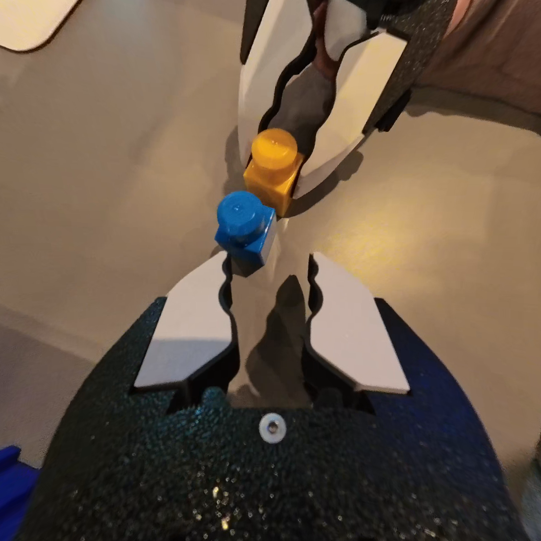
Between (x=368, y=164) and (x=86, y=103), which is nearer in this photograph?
(x=368, y=164)

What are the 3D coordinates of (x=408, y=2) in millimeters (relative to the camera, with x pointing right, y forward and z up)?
(64, 105, 124)

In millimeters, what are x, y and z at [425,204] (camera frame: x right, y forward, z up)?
(122, 180, 52)

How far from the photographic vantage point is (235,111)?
0.204 meters

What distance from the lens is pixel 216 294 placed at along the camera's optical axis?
0.094 meters

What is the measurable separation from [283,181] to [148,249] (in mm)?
120

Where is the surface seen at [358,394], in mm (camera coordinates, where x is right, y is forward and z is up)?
(24, 63, -34)

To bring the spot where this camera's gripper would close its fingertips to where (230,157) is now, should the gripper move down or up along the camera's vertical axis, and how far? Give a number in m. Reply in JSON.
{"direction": "up", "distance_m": 0.089}

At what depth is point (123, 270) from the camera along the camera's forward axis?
0.596 ft

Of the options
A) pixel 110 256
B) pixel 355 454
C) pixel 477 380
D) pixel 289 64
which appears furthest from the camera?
pixel 110 256

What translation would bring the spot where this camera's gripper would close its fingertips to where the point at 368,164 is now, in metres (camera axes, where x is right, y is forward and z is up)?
(0.081, 0.044, 0.079)

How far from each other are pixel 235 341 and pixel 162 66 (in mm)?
277

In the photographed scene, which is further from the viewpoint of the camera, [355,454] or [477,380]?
[477,380]

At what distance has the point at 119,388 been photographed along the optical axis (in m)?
0.060

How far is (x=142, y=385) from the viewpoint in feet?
0.201

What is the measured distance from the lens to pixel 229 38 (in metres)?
0.219

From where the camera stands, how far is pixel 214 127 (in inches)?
7.96

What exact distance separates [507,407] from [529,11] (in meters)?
0.254

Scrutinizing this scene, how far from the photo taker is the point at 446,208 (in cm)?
17.8

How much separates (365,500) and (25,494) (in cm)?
21.0

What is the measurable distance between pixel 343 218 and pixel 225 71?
180 mm

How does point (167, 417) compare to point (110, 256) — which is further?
point (110, 256)

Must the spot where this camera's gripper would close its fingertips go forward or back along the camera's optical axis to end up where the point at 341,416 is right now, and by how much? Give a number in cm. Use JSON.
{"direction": "back", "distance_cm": 9.2}

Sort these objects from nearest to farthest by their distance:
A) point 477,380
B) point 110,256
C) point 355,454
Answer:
point 355,454 < point 477,380 < point 110,256

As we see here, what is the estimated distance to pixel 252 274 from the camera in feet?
0.579

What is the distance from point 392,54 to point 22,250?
292mm

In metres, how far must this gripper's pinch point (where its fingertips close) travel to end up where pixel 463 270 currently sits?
0.146
